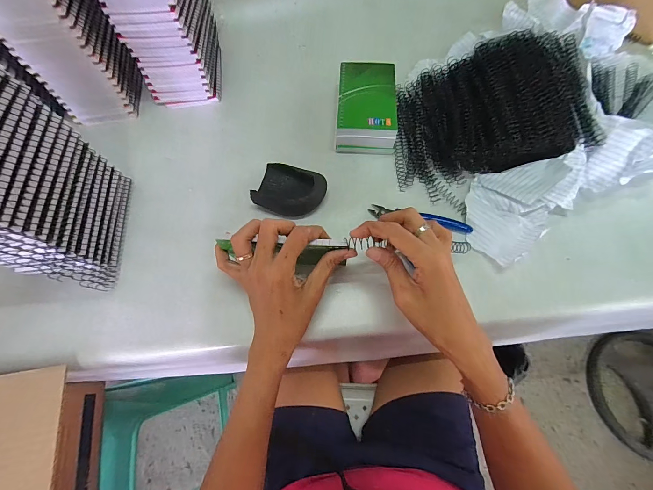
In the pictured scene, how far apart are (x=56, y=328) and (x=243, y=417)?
24.0 cm

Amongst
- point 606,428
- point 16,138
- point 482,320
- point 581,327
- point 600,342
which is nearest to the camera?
point 16,138

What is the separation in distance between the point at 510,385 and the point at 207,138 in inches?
18.97

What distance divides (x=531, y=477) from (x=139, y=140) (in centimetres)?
61.3

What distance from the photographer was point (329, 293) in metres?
0.358

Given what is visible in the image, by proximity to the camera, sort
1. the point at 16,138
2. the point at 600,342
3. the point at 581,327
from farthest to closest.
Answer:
the point at 600,342, the point at 581,327, the point at 16,138

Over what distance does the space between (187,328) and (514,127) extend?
0.449m

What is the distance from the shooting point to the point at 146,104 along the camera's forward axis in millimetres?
470

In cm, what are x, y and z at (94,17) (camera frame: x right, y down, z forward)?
(-28.2, -27.7, 37.4)

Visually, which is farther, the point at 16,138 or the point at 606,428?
the point at 606,428

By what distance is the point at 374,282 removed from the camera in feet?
1.184

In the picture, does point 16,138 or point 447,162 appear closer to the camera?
point 16,138

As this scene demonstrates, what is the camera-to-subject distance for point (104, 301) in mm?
356

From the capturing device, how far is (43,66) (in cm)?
38.6

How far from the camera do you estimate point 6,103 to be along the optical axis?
26.0 centimetres

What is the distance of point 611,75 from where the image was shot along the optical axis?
0.464 metres

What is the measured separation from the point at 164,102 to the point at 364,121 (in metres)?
0.309

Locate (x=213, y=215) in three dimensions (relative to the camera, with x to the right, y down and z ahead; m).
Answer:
(-0.149, -0.039, 0.406)

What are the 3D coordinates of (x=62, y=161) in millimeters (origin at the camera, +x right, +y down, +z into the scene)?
(-267, -84, 311)

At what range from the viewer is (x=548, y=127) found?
36.5cm

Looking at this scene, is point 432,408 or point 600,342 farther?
point 600,342

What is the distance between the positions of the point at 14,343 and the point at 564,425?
135.8 centimetres

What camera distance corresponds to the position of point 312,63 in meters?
0.502
